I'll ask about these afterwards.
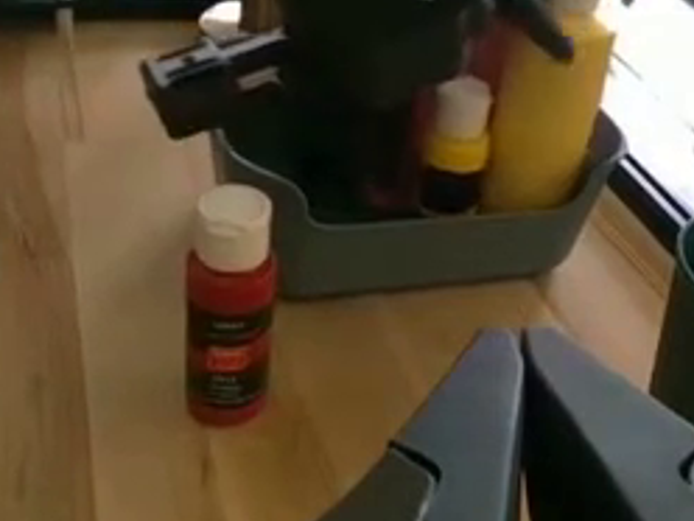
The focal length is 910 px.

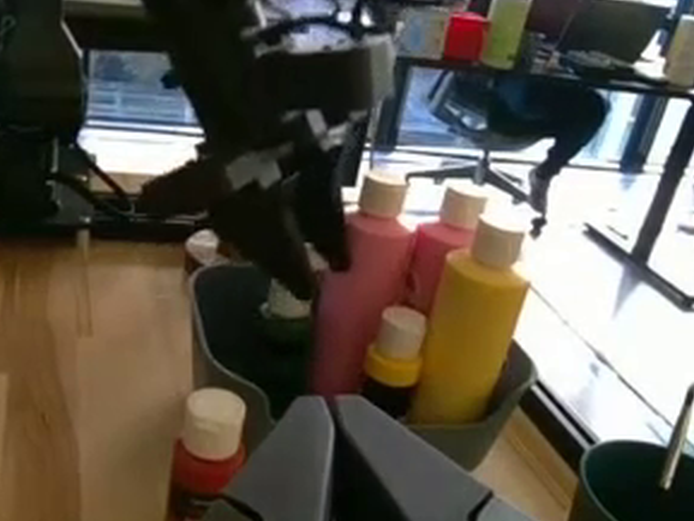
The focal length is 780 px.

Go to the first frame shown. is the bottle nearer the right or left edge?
Left
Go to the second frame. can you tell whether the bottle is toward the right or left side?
Right
